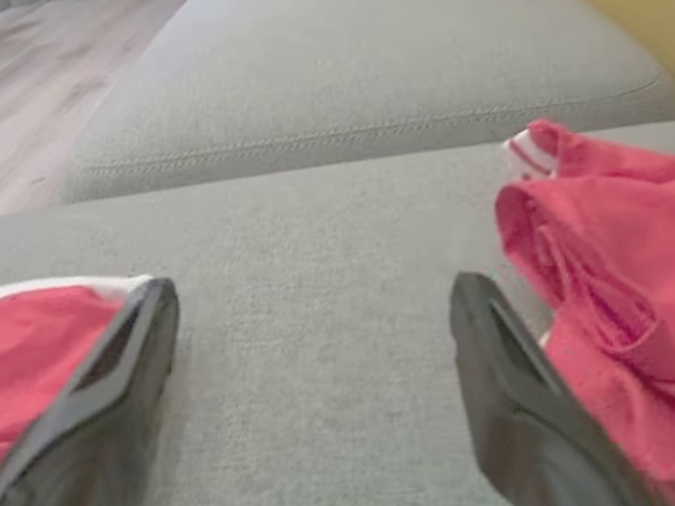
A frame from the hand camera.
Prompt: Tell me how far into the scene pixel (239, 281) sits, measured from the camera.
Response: The camera is 28.7 centimeters from pixel (239, 281).

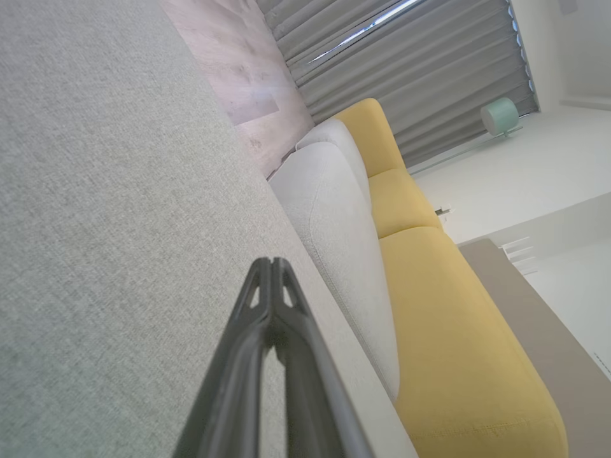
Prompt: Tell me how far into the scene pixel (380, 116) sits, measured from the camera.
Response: The camera is 275.5 centimeters from pixel (380, 116).

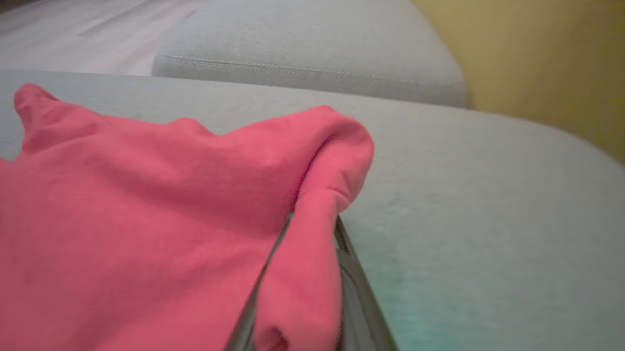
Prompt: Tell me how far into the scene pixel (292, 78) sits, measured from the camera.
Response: The camera is 41.1 centimeters from pixel (292, 78).

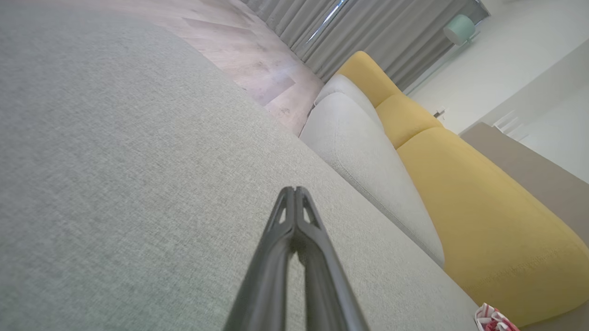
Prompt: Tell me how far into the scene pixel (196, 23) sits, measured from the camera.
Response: The camera is 148.3 centimeters from pixel (196, 23).

